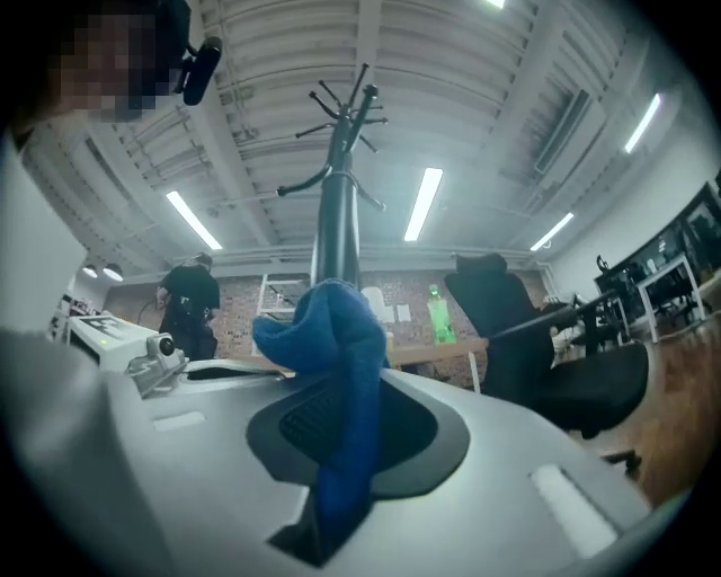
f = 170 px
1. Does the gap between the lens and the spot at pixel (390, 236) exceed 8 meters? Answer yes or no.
no
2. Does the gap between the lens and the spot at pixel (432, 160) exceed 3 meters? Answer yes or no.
no
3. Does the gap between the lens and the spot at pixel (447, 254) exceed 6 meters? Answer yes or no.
no
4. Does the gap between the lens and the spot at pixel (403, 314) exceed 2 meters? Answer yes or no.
yes
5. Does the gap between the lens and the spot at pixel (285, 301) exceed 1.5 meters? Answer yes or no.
yes
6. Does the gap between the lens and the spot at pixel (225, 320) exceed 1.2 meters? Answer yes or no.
yes
